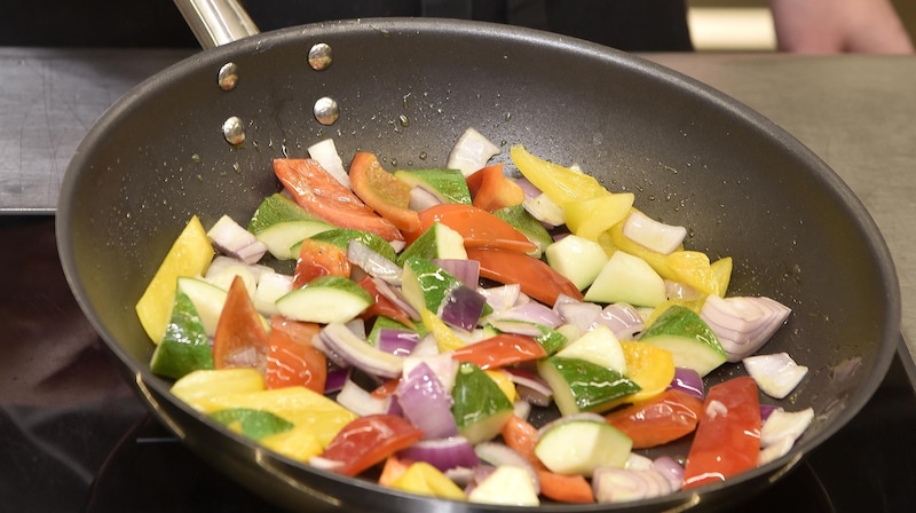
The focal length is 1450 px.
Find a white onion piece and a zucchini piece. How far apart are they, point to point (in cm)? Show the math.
White onion piece: at (743, 322), depth ≈ 51.6 cm
Zucchini piece: at (584, 385), depth ≈ 47.6 cm
Gap across the image ≈ 6.3 cm
Depth gap = 51.6 - 47.6 = 4.0 cm
Total distance = sqrt(gap across the image^2 + depth gap^2) = sqrt(6.3^2 + 4.0^2) = 7.5 cm
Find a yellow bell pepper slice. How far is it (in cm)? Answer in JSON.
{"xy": [168, 274], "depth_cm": 50.5}
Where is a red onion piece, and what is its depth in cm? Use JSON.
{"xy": [360, 352], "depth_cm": 47.9}
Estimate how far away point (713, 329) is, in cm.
52.1
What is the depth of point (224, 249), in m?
0.53
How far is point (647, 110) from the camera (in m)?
0.57
